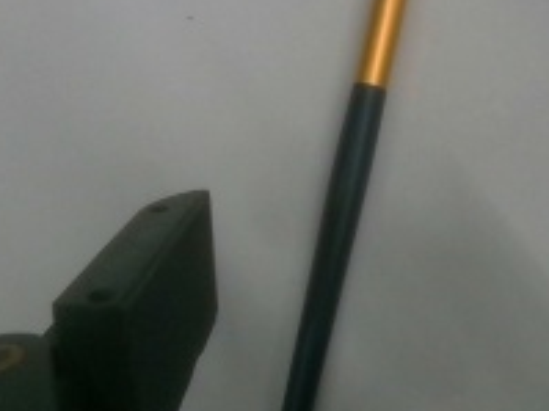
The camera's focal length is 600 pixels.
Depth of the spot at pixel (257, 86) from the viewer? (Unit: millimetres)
It's roughly 133 mm from the lens.

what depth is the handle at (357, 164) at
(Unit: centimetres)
The depth is 12.7 cm.

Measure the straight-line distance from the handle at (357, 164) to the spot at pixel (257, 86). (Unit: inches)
Somewhere around 1.1 in.

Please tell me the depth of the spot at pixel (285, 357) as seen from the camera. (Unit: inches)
It's 5.3 in away.

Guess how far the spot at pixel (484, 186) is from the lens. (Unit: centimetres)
The depth is 13.0 cm.

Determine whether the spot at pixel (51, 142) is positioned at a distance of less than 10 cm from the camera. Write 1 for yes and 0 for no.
0

